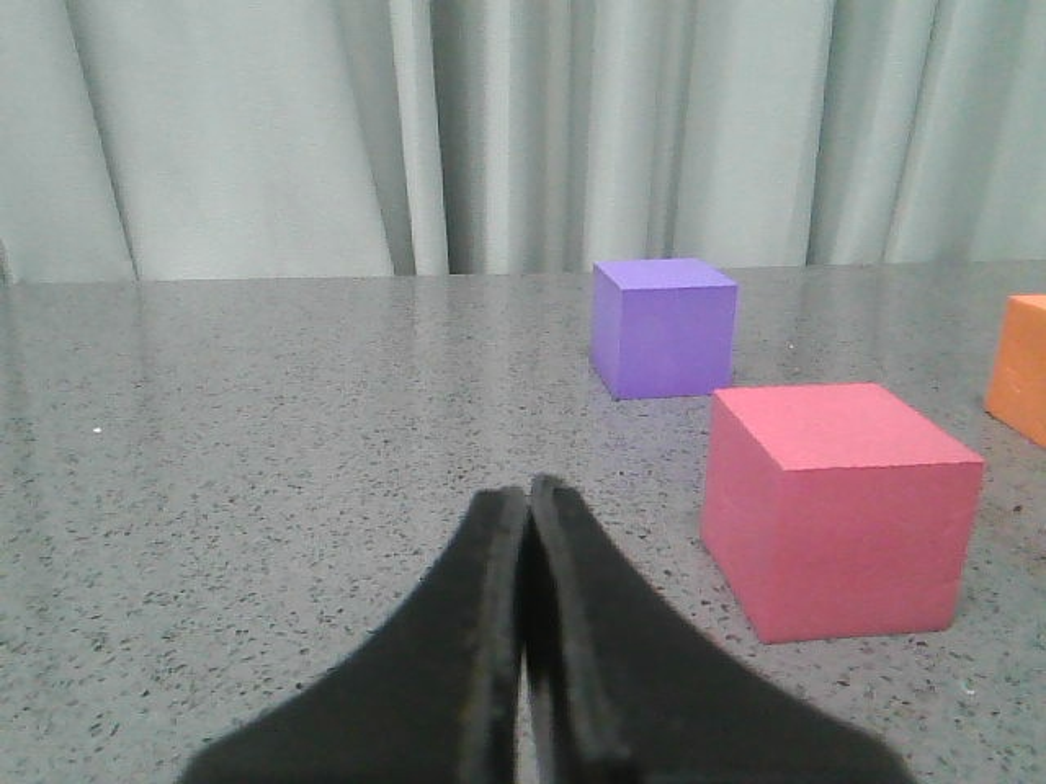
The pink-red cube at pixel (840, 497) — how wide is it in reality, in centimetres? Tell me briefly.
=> For the pink-red cube at pixel (840, 497), the width is 8.5cm.
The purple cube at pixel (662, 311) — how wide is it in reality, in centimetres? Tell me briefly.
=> For the purple cube at pixel (662, 311), the width is 7.7cm.
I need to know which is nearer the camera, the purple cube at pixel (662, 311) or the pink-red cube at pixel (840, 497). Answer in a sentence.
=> From the camera's viewpoint, the closer of the purple cube at pixel (662, 311) and the pink-red cube at pixel (840, 497) is the pink-red cube.
